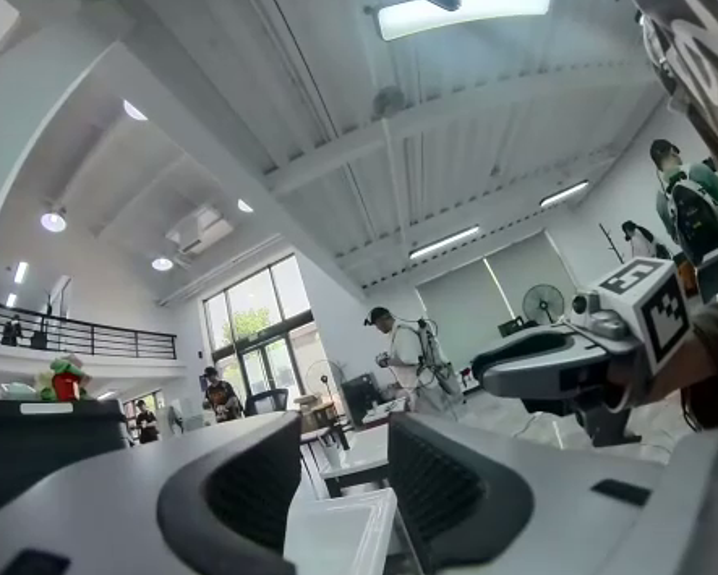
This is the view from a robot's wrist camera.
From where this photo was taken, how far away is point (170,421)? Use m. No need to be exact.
5.0 m
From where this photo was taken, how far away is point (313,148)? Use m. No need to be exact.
1.8 m
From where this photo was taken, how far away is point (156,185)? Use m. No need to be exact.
4.1 m
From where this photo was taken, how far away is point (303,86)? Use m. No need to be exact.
1.3 m
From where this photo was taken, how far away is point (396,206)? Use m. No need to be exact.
2.9 m
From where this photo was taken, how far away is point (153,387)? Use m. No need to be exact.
5.5 m
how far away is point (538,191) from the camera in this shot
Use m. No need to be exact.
3.5 m
